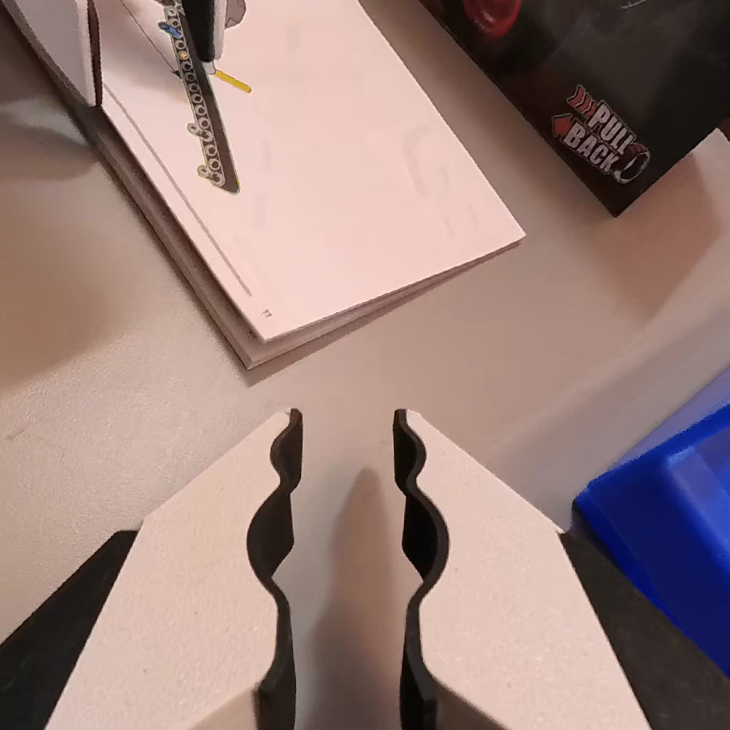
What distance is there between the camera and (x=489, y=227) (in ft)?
0.762

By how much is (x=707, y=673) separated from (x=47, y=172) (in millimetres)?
187

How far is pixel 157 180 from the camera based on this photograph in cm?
18.1

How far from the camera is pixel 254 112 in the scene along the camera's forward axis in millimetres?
210

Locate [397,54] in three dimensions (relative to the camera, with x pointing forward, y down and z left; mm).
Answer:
(258, -118, -12)

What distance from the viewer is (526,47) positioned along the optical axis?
261 mm

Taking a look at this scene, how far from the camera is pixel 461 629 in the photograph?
2.85 inches

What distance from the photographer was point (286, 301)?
0.179 meters

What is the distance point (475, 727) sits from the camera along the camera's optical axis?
0.061 m

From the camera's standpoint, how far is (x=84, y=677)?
0.064 metres

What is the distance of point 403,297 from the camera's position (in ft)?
0.661

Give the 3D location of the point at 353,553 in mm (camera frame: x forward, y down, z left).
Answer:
(151, 51, 4)

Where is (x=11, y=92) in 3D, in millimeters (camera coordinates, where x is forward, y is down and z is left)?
(178, -74, 100)
